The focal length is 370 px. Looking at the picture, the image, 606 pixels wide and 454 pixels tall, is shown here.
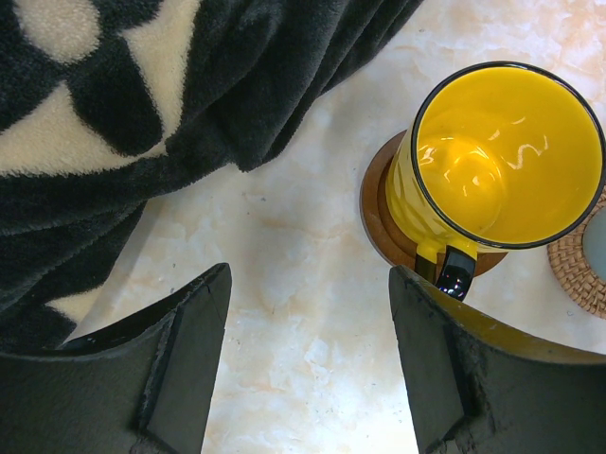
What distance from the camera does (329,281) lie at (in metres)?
0.253

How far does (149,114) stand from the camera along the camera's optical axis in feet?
0.426

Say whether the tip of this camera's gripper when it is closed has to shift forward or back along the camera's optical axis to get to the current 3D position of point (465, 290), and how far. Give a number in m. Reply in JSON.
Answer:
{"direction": "forward", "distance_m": 0.021}

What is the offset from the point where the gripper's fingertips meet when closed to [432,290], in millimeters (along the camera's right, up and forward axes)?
(37, 0, -37)

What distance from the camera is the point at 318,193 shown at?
26.1 cm

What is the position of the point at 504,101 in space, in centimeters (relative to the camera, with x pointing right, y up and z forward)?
(10.4, 6.7, 19.5)

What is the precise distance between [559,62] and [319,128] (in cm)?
18.5

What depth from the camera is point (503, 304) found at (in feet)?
0.817

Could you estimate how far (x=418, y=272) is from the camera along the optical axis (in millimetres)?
222

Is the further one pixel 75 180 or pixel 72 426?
pixel 75 180

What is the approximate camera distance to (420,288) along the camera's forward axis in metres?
0.114

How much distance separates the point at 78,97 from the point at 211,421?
0.213 meters

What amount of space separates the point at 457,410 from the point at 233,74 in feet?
0.451

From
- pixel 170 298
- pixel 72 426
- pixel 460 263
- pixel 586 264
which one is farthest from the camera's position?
pixel 586 264

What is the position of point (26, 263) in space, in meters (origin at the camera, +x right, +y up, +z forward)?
(-0.107, -0.014, 0.140)

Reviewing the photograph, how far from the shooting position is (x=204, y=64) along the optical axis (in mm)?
131

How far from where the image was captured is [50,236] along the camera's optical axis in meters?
0.145

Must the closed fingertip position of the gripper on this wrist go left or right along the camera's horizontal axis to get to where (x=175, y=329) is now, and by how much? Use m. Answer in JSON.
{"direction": "left", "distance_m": 0.034}

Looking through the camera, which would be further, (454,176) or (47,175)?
(454,176)

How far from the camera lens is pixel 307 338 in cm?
24.8

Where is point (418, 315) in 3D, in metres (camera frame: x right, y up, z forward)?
(0.033, -0.026, 0.109)

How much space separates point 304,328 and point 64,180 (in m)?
0.169

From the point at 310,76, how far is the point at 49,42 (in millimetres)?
108

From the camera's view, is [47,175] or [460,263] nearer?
[47,175]

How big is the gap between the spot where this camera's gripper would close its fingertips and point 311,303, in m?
0.107

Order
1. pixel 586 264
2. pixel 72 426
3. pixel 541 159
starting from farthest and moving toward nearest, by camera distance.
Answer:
1. pixel 586 264
2. pixel 541 159
3. pixel 72 426

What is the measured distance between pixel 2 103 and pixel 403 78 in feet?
0.802
